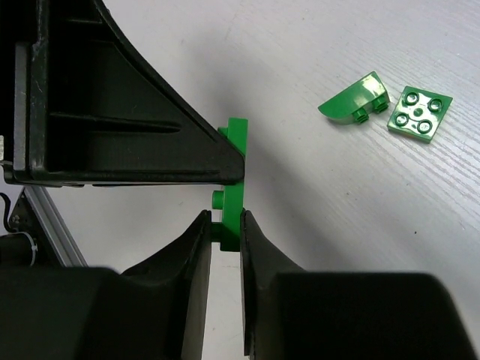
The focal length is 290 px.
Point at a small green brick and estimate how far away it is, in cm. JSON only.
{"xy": [418, 112], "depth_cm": 20.7}
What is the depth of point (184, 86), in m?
0.345
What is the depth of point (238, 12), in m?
0.307
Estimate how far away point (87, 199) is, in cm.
44.5
